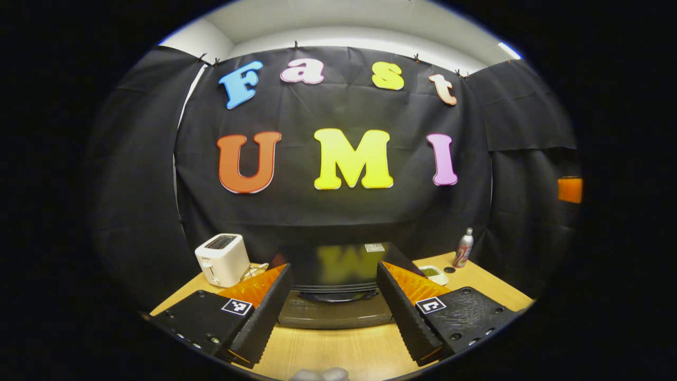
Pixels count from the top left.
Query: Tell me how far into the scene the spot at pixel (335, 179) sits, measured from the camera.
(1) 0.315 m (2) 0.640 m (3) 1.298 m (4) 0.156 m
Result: 2
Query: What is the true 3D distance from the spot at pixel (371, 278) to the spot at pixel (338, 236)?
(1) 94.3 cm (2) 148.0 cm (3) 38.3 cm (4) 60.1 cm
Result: 3
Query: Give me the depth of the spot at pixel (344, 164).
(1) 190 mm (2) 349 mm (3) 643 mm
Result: 3
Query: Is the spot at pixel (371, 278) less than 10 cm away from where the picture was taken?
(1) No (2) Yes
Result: 1
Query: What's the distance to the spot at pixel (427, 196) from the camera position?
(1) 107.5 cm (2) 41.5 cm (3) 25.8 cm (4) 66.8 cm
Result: 4
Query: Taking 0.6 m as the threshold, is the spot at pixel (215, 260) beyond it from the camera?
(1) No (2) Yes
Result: 1
